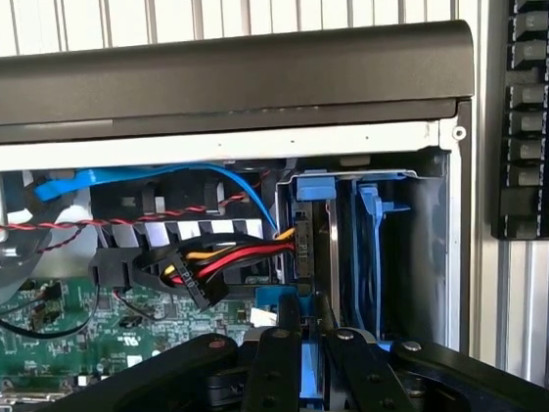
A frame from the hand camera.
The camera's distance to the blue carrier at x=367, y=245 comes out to 198 millimetres.
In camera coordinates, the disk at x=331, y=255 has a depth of 173 millimetres.
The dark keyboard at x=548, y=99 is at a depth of 265 millimetres.
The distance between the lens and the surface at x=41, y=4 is 324 millimetres.
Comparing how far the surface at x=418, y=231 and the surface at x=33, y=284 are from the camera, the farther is the surface at x=33, y=284.
